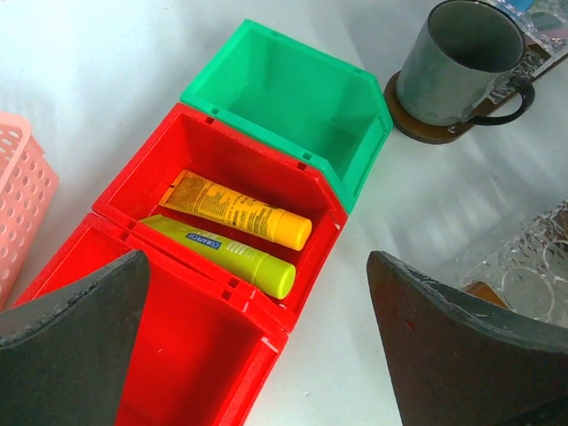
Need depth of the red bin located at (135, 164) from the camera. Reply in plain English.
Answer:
31.0 centimeters.
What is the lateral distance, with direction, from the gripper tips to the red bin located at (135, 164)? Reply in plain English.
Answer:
10.0 centimeters left.
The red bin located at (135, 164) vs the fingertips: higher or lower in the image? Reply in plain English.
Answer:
The red bin located at (135, 164) is higher in the image.
